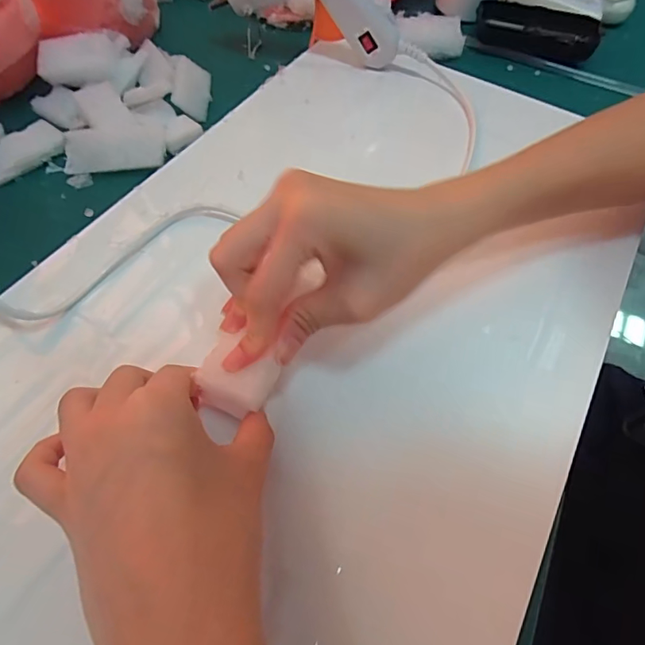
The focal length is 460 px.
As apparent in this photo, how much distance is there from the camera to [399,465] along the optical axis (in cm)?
22.8

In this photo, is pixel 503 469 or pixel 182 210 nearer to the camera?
pixel 503 469

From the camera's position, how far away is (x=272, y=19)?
435mm

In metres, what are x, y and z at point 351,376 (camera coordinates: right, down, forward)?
(0.015, 0.028, 0.243)

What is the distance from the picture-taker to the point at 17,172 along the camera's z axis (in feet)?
1.035

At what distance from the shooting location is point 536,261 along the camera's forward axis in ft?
0.948

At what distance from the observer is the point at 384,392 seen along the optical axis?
243 millimetres

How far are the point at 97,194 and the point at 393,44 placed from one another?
260 millimetres

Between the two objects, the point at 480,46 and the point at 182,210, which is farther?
the point at 480,46

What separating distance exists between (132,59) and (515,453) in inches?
15.18

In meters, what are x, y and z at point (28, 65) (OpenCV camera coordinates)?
(-0.222, -0.194, 0.352)

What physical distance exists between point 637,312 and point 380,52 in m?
1.172

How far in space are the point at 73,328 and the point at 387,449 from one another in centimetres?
17.7

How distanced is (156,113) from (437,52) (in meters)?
0.255

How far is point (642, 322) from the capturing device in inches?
47.65

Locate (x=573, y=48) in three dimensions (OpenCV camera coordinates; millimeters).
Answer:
(233, -255, 433)

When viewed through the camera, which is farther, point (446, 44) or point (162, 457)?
point (446, 44)

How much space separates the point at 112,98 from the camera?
337 mm

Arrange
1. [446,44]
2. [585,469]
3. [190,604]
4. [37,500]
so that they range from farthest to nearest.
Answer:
1. [446,44]
2. [585,469]
3. [37,500]
4. [190,604]

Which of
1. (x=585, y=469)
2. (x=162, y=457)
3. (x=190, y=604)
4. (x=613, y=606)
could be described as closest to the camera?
(x=190, y=604)

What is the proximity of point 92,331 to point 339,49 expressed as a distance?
310 mm

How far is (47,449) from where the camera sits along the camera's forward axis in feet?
0.594

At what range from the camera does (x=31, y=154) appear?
318 mm
